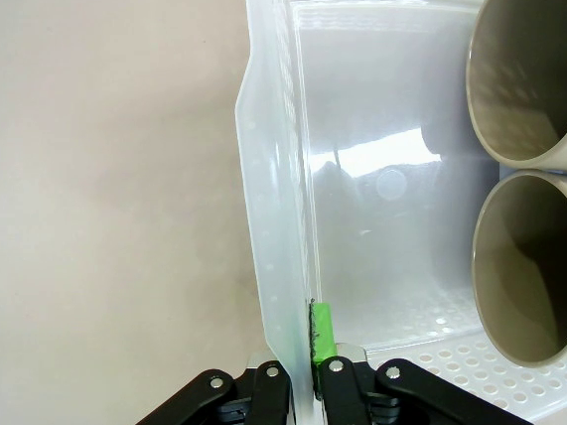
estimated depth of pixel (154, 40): 6 inches.
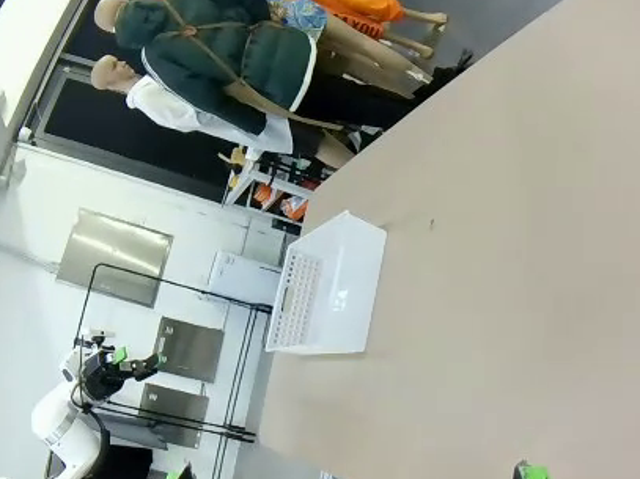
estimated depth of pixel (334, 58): 100 inches.
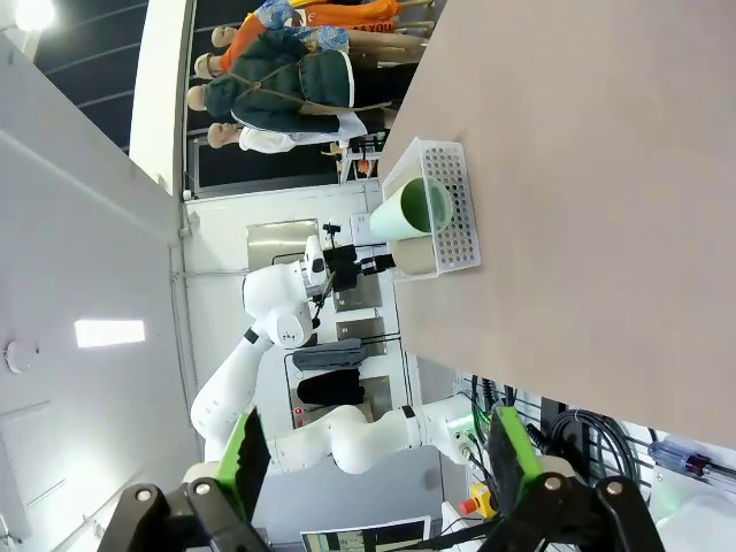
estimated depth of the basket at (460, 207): 24 inches.
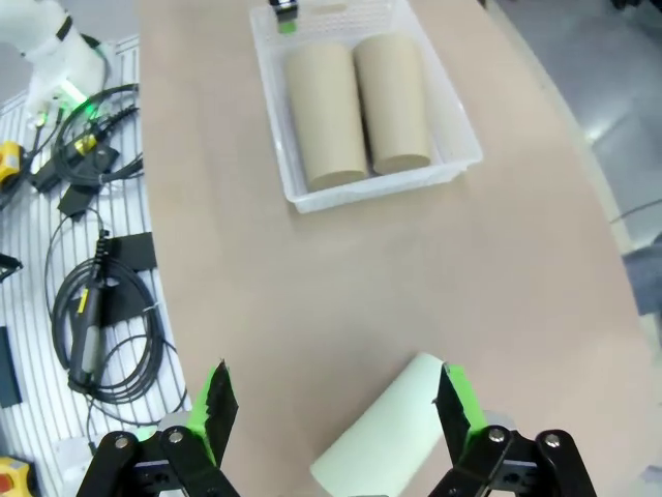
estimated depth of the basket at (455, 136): 16 inches.
